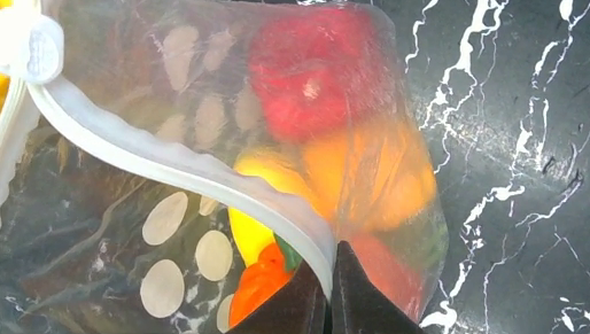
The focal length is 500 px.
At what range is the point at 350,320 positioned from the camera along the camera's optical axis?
8.7cm

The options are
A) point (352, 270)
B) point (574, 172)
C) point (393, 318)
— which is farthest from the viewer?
point (574, 172)

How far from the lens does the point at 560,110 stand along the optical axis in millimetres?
334

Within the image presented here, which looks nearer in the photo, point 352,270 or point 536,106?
point 352,270

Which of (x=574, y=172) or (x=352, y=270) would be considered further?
(x=574, y=172)

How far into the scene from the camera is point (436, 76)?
0.351 m

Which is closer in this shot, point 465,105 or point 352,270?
point 352,270

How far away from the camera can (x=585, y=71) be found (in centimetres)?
33.1

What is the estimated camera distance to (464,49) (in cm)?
34.7

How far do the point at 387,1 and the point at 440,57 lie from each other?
0.183ft

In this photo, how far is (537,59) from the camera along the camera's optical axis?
33.7 centimetres

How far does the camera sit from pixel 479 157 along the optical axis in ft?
1.130

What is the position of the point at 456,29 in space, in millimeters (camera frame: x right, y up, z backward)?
(115, 98, -348)

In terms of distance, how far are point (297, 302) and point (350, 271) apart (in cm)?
2.3

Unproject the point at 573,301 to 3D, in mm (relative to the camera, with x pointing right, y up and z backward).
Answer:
(196, -94, -331)

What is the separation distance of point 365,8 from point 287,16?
0.188 ft

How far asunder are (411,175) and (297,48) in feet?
0.430

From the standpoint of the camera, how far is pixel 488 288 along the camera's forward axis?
1.123 ft

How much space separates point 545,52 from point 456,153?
0.306 ft

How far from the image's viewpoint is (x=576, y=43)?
0.332 meters

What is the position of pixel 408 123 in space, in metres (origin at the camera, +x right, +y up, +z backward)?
(0.081, 0.031, -0.351)

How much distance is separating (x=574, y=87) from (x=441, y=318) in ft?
0.617

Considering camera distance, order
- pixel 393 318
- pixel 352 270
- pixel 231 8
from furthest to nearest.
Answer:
1. pixel 231 8
2. pixel 352 270
3. pixel 393 318
